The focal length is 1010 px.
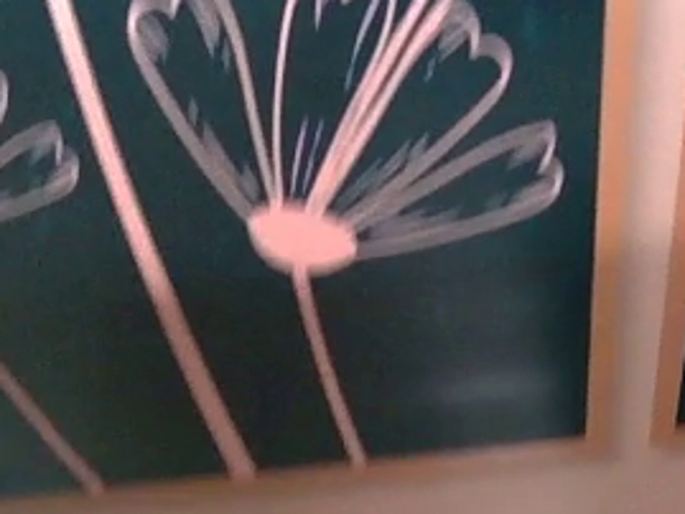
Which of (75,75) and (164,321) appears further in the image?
(164,321)

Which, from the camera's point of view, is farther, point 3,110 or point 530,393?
point 530,393

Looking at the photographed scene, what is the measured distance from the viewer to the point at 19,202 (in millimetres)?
385

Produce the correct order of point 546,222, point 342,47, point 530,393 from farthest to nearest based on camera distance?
point 530,393, point 546,222, point 342,47

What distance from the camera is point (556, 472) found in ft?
1.580

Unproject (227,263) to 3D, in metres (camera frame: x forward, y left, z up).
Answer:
(0.403, 0.045, -0.003)

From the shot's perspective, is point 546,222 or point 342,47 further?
point 546,222

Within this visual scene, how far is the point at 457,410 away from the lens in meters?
0.455

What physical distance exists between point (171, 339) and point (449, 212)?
0.130 meters

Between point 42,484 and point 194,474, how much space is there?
0.073 m

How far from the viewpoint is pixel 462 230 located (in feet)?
1.298

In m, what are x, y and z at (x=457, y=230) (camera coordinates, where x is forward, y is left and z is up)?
(0.396, -0.045, 0.010)

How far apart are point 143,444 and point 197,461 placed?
0.027 meters

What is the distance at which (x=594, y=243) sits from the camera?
400 mm

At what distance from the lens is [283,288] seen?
412 millimetres

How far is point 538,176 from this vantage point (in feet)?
1.252

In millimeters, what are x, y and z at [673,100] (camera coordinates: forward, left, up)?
(363, -120, 56)

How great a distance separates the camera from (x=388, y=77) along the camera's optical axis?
14.04 inches

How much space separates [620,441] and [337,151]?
208mm

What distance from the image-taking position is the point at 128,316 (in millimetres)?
419

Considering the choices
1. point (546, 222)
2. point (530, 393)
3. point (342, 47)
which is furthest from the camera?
point (530, 393)

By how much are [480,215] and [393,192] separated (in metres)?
0.036

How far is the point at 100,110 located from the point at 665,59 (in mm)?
199
